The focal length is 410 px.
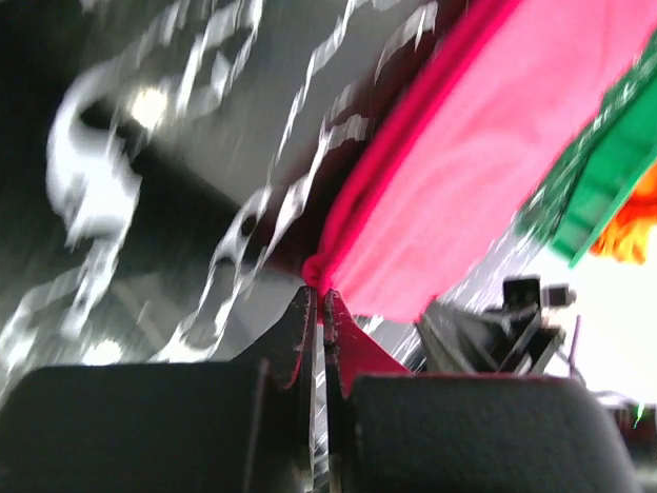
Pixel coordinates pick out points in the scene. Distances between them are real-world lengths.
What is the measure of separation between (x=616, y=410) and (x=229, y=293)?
330mm

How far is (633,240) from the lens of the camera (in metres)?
0.611

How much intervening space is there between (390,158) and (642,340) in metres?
0.816

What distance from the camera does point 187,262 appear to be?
0.114 metres

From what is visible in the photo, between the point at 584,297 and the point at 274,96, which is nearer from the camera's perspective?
the point at 274,96

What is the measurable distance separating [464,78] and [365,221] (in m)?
0.058

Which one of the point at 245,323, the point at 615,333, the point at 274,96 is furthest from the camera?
the point at 615,333

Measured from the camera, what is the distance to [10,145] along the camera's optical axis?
68mm

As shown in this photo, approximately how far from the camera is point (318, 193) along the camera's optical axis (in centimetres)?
14.1

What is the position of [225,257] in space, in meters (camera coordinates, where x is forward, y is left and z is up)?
(0.125, 0.031, -0.003)

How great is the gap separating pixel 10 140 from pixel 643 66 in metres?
0.542

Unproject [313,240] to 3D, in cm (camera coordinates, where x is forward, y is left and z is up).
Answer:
(15.6, 0.6, 0.2)

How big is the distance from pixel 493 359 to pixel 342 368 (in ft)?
0.932

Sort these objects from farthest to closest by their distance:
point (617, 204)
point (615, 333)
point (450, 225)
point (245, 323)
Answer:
1. point (615, 333)
2. point (617, 204)
3. point (450, 225)
4. point (245, 323)

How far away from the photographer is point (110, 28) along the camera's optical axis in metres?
0.068

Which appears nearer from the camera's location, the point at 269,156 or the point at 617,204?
the point at 269,156

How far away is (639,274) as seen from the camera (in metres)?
0.749

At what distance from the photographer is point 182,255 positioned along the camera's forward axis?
111mm

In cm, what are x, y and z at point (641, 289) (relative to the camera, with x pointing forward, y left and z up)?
(74.2, -57.2, -7.8)

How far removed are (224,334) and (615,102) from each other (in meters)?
0.469

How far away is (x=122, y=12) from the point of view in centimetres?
6.8

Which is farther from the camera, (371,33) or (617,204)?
(617,204)

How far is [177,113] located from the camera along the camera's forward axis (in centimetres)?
8.6
